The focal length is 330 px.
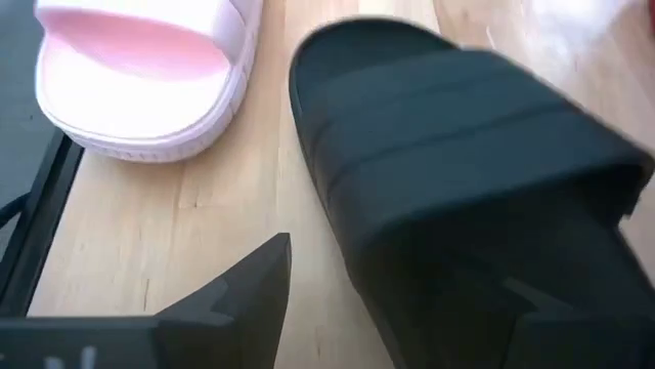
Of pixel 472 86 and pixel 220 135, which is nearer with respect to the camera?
pixel 472 86

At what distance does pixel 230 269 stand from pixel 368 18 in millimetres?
163

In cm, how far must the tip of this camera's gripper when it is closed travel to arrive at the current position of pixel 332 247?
3.3

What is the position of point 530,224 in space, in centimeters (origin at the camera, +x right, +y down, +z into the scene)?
(7.8, 1.5, 12.5)

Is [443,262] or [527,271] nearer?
[443,262]

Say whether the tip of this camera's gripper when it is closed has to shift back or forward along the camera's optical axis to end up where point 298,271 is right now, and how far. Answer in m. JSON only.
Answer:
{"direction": "forward", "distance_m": 0.027}

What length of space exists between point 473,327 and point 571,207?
88 mm

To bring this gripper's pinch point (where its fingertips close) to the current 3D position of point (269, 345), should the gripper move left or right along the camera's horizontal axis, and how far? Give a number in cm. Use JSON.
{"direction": "left", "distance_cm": 2.4}

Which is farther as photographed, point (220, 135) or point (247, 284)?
point (220, 135)

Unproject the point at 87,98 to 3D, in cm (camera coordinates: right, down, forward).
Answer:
(-10.8, -4.0, 15.0)

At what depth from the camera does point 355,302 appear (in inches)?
5.10

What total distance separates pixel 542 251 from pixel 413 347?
62 mm

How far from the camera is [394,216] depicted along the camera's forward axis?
0.09 m

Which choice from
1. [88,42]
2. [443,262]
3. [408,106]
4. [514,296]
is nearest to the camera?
[514,296]

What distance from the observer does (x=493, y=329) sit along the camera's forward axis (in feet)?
0.21

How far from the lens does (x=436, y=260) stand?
9.2 cm

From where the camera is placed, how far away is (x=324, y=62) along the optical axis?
16.9 cm

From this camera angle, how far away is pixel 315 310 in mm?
129

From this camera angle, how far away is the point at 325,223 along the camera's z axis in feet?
0.48

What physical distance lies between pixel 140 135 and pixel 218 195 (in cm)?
4.2

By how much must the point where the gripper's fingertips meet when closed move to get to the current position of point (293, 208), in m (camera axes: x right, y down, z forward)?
(-0.025, -0.009, 0.040)

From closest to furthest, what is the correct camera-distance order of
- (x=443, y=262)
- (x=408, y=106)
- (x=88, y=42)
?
(x=443, y=262) → (x=408, y=106) → (x=88, y=42)

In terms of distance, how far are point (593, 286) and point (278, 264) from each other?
0.11m

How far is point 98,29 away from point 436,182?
16.3cm

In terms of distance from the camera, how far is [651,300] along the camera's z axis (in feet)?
0.38

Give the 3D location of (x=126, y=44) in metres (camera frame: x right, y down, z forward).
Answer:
(-0.093, -0.066, 0.154)

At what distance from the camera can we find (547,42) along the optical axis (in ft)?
0.60
